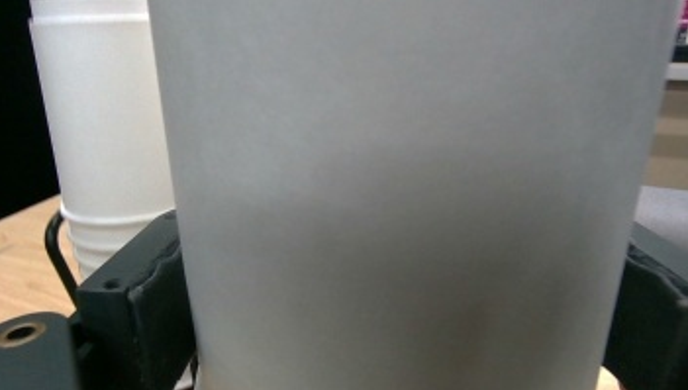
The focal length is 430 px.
Question: Is the spot at (14,59) at less than 2 m from the camera? Reply YES or NO.
Answer: YES

Question: Which one's nearer, the spot at (2,265) or the spot at (200,32)? Reply in plain English.
Answer: The spot at (2,265) and the spot at (200,32) differ in depth, and the closer of them is the spot at (200,32).

Question: Please tell me the depth of the spot at (632,275) as seen from the camera. I need it in meters. Reply in plain English.
Answer: In this image, the depth of the spot at (632,275) is roughly 0.070 m.

Question: The spot at (651,165) is how far from the camera (meters)? Reply in plain English.
Answer: Seen from the camera, the spot at (651,165) lies at a depth of 1.406 m.

Question: What is the depth value of the spot at (81,232) (meters)? Reply in plain English.
Answer: The scene depth at the spot at (81,232) is 0.232 m.

Question: Along the viewing direction, how far away is the spot at (673,383) (meters)? Reply in plain English.
Answer: The distance from the camera to the spot at (673,383) is 0.063 m.

